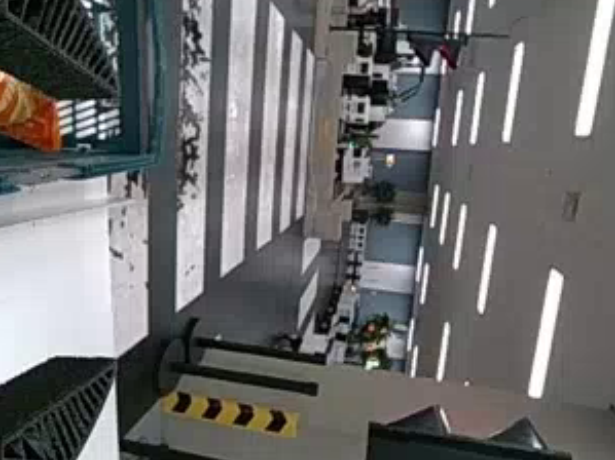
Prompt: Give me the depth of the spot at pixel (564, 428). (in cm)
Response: 261.9 centimetres

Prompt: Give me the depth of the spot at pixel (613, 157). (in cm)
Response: 321.7 centimetres

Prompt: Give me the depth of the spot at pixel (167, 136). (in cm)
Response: 230.3 centimetres

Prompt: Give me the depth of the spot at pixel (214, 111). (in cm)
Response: 287.4 centimetres

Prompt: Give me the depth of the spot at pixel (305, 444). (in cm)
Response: 246.6 centimetres

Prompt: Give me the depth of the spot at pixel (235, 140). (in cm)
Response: 330.7 centimetres

